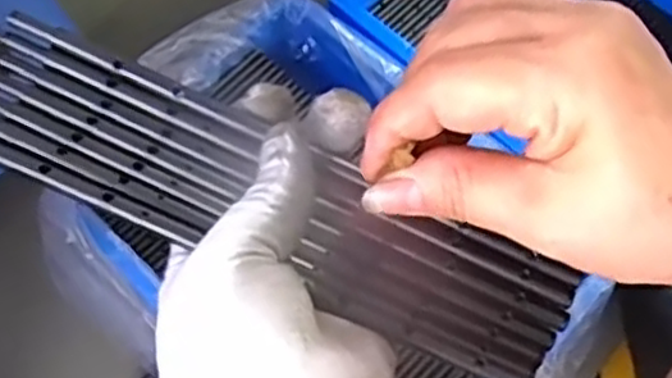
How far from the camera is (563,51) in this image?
228 millimetres

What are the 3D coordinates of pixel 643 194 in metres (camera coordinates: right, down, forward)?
(0.083, 0.001, 0.228)

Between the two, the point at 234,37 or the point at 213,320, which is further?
the point at 234,37

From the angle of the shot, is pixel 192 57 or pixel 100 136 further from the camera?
pixel 192 57

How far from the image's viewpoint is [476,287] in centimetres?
29.9

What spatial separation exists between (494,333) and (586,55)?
0.367 ft

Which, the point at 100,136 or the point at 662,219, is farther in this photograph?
the point at 100,136

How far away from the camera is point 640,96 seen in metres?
0.227

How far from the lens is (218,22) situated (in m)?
0.776

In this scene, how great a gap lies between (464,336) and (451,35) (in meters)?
0.105

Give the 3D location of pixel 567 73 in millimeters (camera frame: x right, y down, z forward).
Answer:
(62, -31, 225)

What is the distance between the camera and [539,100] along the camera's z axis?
229mm

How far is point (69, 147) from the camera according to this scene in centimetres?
29.2

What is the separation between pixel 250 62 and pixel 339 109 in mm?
520

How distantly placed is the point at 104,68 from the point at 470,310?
0.515 feet

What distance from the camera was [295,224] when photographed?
0.274m

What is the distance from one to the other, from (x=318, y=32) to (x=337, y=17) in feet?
0.082

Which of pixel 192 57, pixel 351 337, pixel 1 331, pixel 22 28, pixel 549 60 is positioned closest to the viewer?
pixel 549 60

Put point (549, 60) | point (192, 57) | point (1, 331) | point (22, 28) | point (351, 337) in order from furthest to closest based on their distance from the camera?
point (1, 331), point (192, 57), point (22, 28), point (351, 337), point (549, 60)

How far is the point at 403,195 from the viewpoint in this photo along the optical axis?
264 mm

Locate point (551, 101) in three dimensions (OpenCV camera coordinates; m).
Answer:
(0.058, -0.024, 0.228)

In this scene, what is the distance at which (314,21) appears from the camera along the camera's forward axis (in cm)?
80.5
